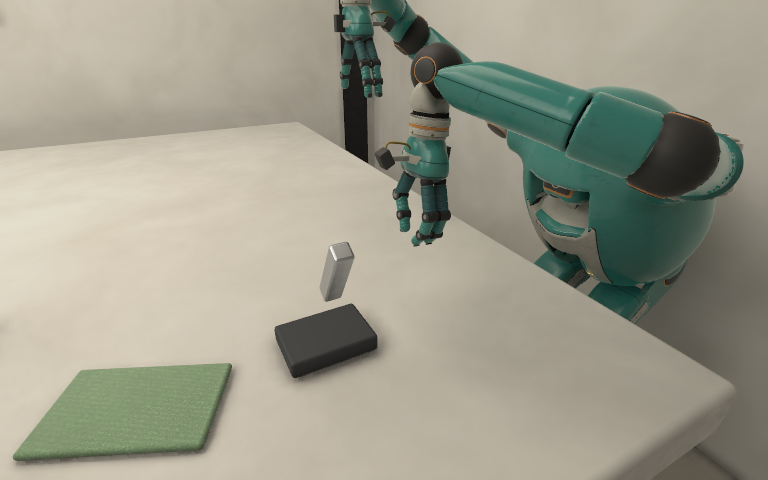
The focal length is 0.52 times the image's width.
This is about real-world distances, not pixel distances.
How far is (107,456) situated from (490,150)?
1698 millimetres

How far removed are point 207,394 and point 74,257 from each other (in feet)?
1.961

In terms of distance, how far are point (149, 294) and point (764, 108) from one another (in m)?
1.426

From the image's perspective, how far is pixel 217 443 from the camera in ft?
1.655

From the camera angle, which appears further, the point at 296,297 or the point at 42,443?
the point at 296,297

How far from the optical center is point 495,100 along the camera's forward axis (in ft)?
1.614

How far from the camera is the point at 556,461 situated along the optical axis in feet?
1.586

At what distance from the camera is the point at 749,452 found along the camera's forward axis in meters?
1.158

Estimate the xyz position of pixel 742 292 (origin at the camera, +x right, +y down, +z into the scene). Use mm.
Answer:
(954, 140, 1089)

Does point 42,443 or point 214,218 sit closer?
point 42,443

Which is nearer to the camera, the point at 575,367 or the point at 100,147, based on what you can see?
the point at 575,367

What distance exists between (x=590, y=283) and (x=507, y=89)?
1.245 metres

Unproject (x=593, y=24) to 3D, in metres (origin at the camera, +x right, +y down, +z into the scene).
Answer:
(0.661, -0.680, 1.290)

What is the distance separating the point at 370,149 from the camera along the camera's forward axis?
9.370 ft

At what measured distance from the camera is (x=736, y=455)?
3.904 feet

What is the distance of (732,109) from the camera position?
1.023 meters

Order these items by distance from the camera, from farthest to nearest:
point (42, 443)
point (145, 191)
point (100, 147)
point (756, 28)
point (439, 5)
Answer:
point (439, 5) → point (100, 147) → point (145, 191) → point (756, 28) → point (42, 443)

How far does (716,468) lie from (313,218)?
1407 millimetres

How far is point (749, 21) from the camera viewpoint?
95.9 cm

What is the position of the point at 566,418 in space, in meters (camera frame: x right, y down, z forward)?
(0.239, 0.234, 0.537)

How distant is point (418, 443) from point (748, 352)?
1121 millimetres

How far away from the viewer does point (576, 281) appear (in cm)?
118.1

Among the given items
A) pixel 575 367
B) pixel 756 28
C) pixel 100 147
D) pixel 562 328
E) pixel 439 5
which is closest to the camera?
pixel 575 367
